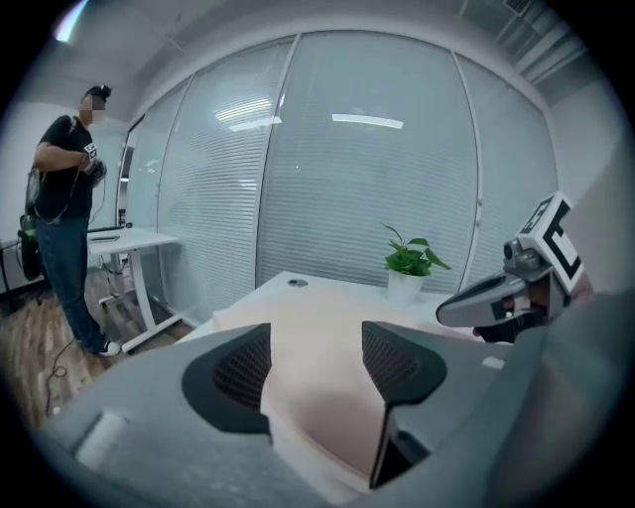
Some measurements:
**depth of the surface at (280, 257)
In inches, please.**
29.1 inches.

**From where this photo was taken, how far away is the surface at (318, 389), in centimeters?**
Approximately 15.1 centimeters.

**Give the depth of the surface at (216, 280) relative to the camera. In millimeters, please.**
Around 850 millimeters.

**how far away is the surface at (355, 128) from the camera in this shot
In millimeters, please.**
That's 568 millimeters.

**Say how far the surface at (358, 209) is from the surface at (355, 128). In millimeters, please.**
Just about 396 millimeters.

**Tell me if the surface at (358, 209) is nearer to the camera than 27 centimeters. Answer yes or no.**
no

